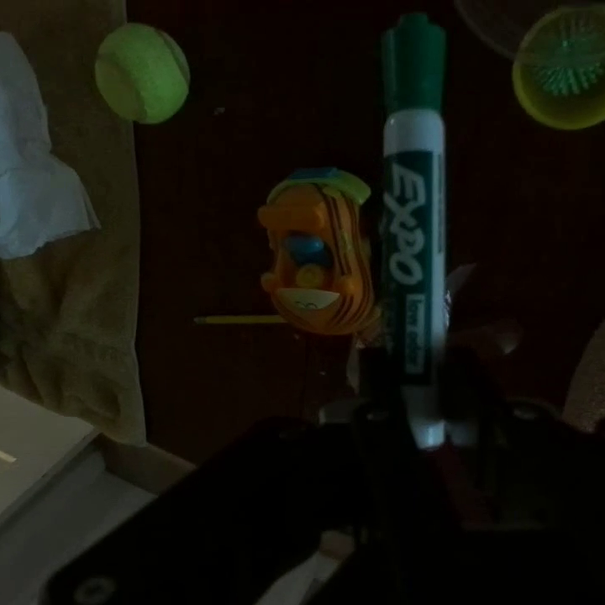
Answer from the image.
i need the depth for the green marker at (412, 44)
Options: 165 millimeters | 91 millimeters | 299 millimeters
165 millimeters
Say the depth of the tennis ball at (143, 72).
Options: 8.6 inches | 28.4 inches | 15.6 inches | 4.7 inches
15.6 inches
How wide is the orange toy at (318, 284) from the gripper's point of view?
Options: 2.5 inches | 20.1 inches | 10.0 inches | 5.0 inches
2.5 inches
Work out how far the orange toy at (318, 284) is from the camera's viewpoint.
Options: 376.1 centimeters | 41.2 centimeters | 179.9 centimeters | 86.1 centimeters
41.2 centimeters
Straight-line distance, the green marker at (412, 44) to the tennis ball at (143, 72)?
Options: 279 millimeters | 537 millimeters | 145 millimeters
279 millimeters
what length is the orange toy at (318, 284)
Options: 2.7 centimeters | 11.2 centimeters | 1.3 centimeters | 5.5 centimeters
11.2 centimeters
